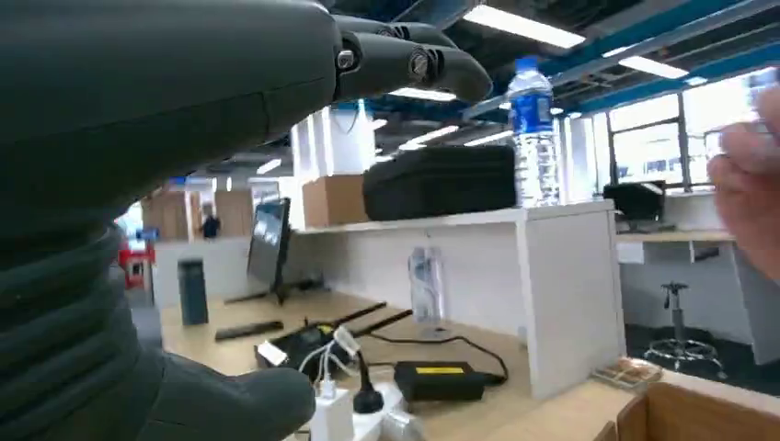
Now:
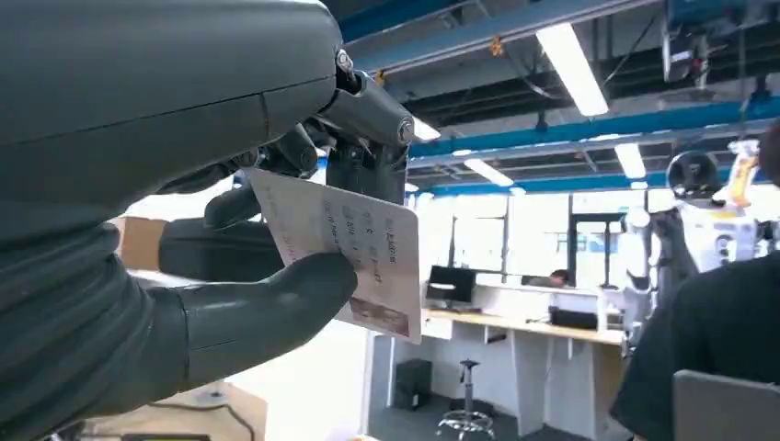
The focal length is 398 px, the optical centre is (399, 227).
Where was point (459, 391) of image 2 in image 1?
[661, 319]
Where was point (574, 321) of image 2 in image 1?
out of view
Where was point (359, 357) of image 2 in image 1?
[605, 272]
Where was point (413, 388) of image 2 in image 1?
hidden
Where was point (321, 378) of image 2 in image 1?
[572, 296]
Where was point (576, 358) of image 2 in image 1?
out of view
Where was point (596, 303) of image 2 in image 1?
out of view
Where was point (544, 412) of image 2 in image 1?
out of view
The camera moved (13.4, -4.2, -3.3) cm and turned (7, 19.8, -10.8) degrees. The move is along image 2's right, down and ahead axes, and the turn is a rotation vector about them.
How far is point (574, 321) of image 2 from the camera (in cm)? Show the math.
Same point in image 1: out of view, so can't triangulate
Estimated depth ≈ 215.8 cm
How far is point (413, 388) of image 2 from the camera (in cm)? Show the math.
Same point in image 1: hidden, so can't triangulate
Estimated depth ≈ 251.2 cm
